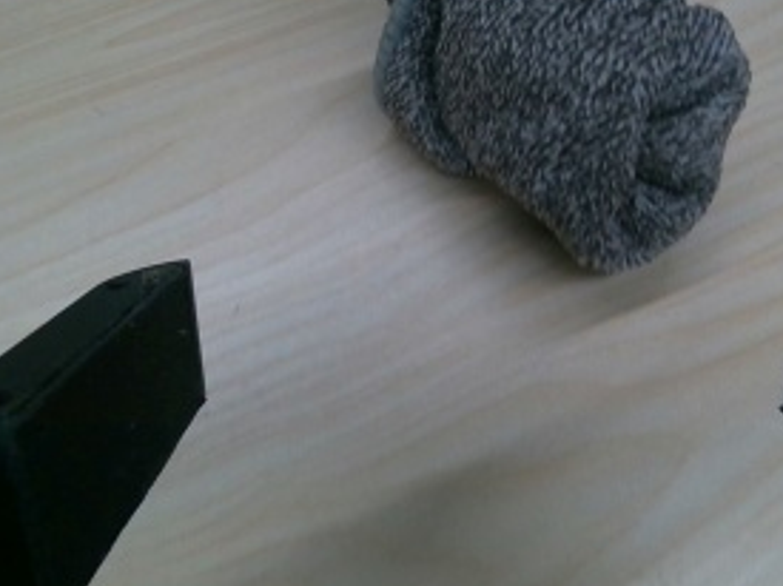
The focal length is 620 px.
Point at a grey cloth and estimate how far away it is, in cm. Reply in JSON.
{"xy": [562, 81], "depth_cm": 13.2}
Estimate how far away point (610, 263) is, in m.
0.15
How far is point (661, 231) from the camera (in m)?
0.15
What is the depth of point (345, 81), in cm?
19.5
